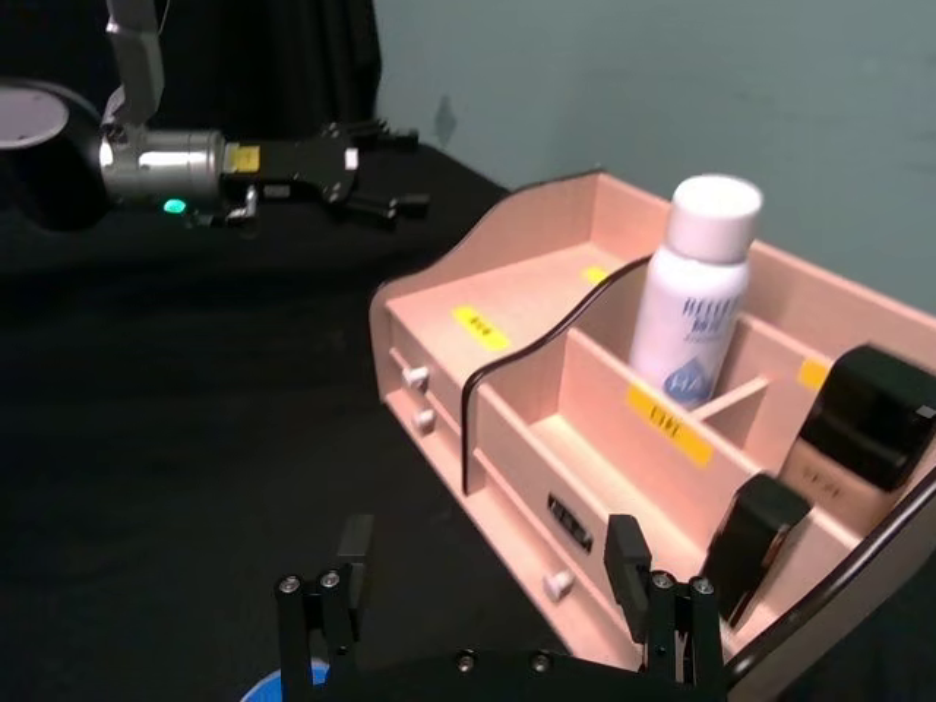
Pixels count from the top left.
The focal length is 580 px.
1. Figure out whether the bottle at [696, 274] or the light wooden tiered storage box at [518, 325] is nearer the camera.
Should be the bottle.
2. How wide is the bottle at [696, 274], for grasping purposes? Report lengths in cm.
The bottle at [696, 274]: about 4.2 cm.
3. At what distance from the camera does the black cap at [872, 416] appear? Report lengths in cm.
The camera is 21.0 cm from the black cap at [872, 416].
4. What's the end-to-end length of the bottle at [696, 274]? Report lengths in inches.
3.9 in, roughly.
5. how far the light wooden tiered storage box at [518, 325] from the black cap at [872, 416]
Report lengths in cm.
It comes to 18.8 cm.
